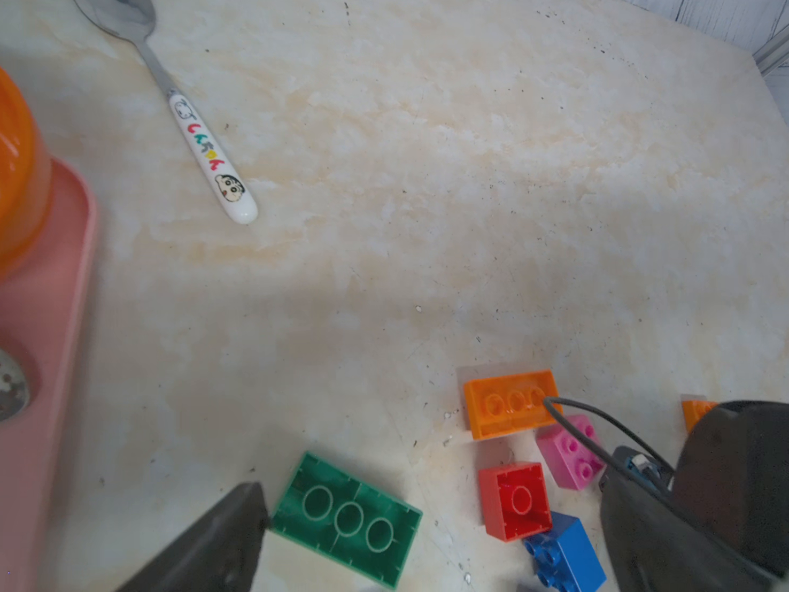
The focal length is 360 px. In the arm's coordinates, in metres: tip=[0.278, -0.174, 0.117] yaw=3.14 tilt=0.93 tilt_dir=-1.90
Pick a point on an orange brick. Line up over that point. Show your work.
Orange brick: pixel (509, 402)
Where the gripper would land: (353, 475)
Gap right in the picture ≈ 0.091 m
Gap up in the picture ≈ 0.034 m
Picture right, in the arm's axes = (cos(yaw), sin(yaw)) = (cos(3.14), sin(3.14)) = (-1.000, 0.002)
Picture up, in the arm's axes = (-sin(yaw), cos(yaw)) = (-0.002, -1.000)
Move = gap right × picture right + gap up × picture up = 0.091 × (-1.000, 0.002) + 0.034 × (-0.002, -1.000) = (-0.091, -0.034) m
Target = tip + move = (0.278, -0.174) + (-0.091, -0.034) = (0.187, -0.208) m
Length of the move = √((-0.091)² + (-0.034)²) = 0.097 m
Lined up to begin with (within 0.02 m)? 0.097 ≥ 0.02, so no
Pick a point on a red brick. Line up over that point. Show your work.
Red brick: pixel (513, 500)
Where the gripper would land: (353, 475)
Gap right in the picture ≈ 0.090 m
Gap up in the picture ≈ -0.015 m
Picture right, in the arm's axes = (cos(yaw), sin(yaw)) = (cos(3.14), sin(3.14)) = (-1.000, 0.002)
Picture up, in the arm's axes = (-sin(yaw), cos(yaw)) = (-0.002, -1.000)
Move = gap right × picture right + gap up × picture up = 0.090 × (-1.000, 0.002) + (-0.015) × (-0.002, -1.000) = (-0.090, 0.015) m
Target = tip + move = (0.278, -0.174) + (-0.090, 0.015) = (0.188, -0.159) m
Length of the move = √((-0.090)² + 0.015²) = 0.091 m
Lined up to begin with (within 0.02 m)? 0.091 ≥ 0.02, so no
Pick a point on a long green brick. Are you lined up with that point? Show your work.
Long green brick: pixel (348, 517)
Where the gripper would land: (353, 475)
Gap right in the picture ≈ 0.000 m
Gap up in the picture ≈ -0.017 m
Picture right, in the arm's axes = (cos(yaw), sin(yaw)) = (cos(3.14), sin(3.14)) = (-1.000, 0.002)
Picture up, in the arm's axes = (-sin(yaw), cos(yaw)) = (-0.002, -1.000)
Move = gap right × picture right + gap up × picture up = 0.000 × (-1.000, 0.002) + (-0.017) × (-0.002, -1.000) = (0.000, 0.017) m
Target = tip + move = (0.278, -0.174) + (0.000, 0.017) = (0.278, -0.157) m
Length of the move = √(0.000² + 0.017²) = 0.017 m
Lined up (within 0.02 m)? 0.017 < 0.02, so yes
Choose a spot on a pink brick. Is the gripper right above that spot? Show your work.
Pink brick: pixel (570, 459)
Where the gripper would land: (353, 475)
Gap right in the picture ≈ 0.132 m
Gap up in the picture ≈ 0.004 m
Picture right, in the arm's axes = (cos(yaw), sin(yaw)) = (cos(3.14), sin(3.14)) = (-1.000, 0.002)
Picture up, in the arm's axes = (-sin(yaw), cos(yaw)) = (-0.002, -1.000)
Move = gap right × picture right + gap up × picture up = 0.132 × (-1.000, 0.002) + 0.004 × (-0.002, -1.000) = (-0.132, -0.004) m
Target = tip + move = (0.278, -0.174) + (-0.132, -0.004) = (0.146, -0.178) m
Length of the move = √((-0.132)² + (-0.004)²) = 0.132 m
Lined up (within 0.02 m)? 0.132 ≥ 0.02, so no
